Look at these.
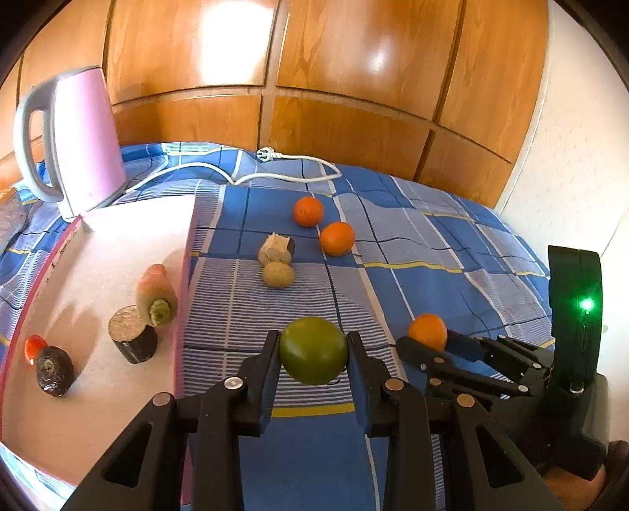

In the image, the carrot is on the left.
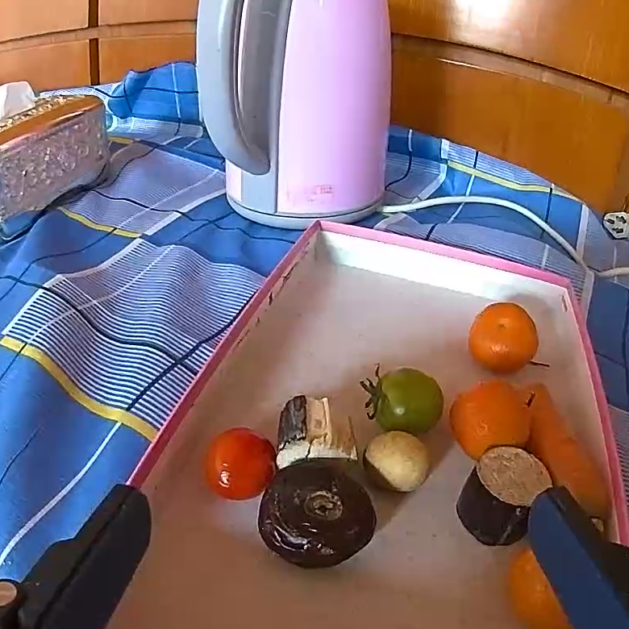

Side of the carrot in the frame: right.
